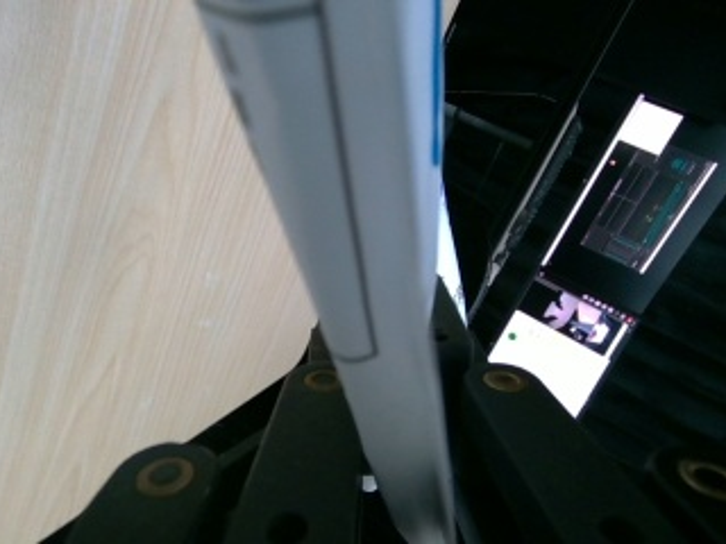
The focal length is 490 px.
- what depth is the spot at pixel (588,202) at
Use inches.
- about 53.1 inches
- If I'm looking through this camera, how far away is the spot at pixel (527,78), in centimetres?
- about 163.9 centimetres
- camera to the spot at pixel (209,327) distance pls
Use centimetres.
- about 37.7 centimetres
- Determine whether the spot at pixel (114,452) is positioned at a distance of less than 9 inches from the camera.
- no
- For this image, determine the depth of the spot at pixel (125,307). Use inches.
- about 10.9 inches
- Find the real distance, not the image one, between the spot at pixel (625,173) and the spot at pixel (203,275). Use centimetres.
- about 127.7 centimetres
